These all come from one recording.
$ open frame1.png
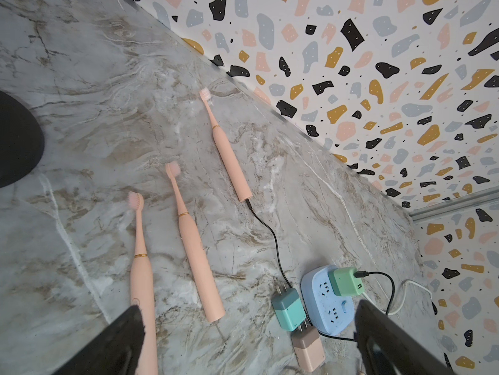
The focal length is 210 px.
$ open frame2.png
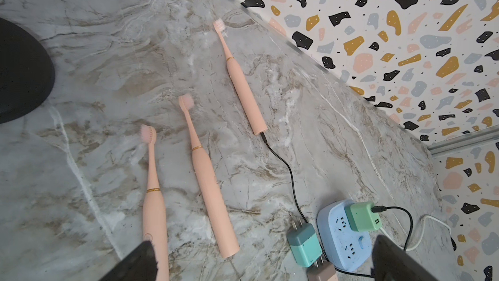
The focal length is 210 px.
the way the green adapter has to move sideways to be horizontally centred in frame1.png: left.
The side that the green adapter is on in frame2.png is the right.
